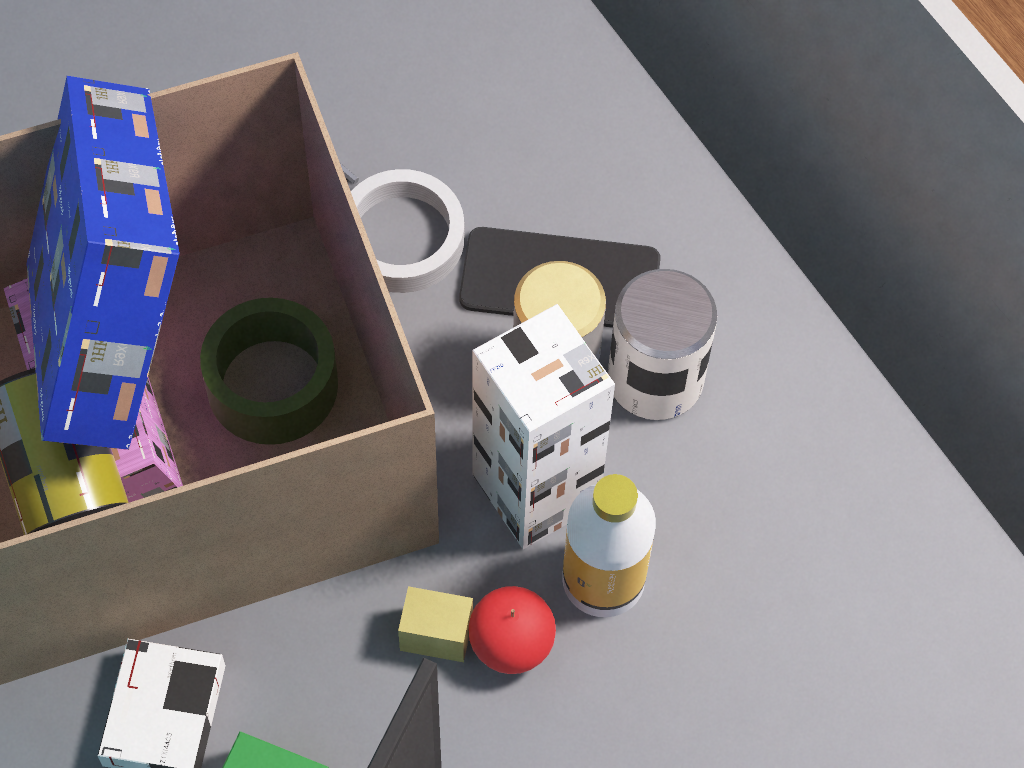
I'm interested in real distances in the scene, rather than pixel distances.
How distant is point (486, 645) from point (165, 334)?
14.45 inches

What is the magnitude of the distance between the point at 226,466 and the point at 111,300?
28.7 cm

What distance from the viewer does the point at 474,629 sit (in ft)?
5.121

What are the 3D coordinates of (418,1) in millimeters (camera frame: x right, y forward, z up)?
(-78, 1855, 320)

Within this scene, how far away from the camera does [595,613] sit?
1.608 metres

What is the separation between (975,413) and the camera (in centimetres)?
182.9

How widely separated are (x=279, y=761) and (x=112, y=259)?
37.5cm

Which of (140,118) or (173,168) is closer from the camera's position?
(140,118)

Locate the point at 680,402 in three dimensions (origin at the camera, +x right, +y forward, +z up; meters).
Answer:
(0.126, 1.660, -0.014)

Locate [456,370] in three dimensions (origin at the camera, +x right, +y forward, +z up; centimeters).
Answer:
(-4.3, 170.1, 1.0)

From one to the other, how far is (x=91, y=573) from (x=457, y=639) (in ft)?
0.859

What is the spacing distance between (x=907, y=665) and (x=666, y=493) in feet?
0.710

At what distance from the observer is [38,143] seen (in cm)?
154.6

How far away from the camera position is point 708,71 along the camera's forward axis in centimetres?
196.9

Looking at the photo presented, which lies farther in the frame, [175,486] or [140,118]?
[175,486]

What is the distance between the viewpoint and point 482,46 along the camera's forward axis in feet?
6.023

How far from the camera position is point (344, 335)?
1709mm

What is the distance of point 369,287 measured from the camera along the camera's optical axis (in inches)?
60.61

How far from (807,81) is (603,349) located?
11.52 inches

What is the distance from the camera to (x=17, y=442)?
4.956 ft
